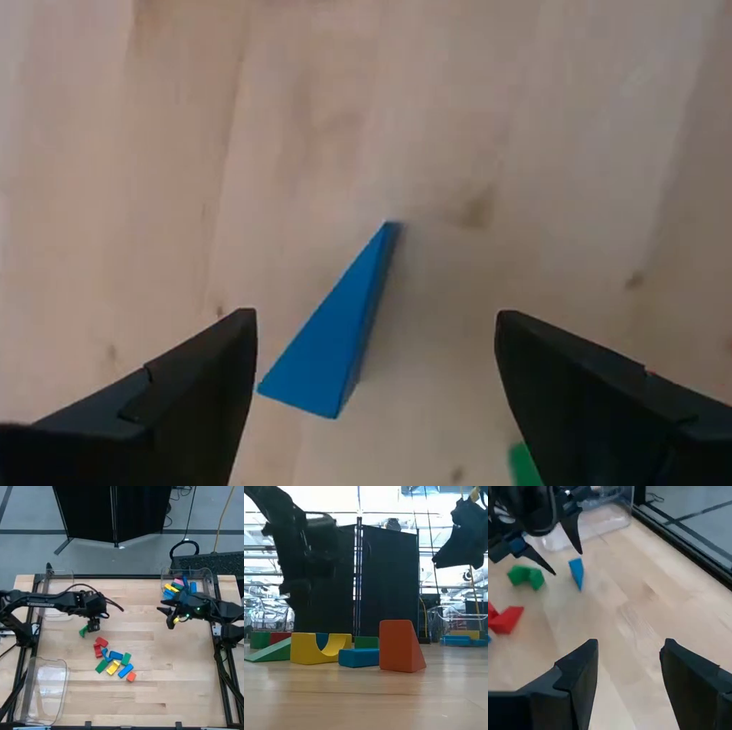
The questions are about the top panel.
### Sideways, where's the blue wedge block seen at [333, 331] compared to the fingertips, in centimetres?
1.1 centimetres to the left

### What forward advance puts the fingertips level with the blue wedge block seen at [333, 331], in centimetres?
around 2.5 centimetres

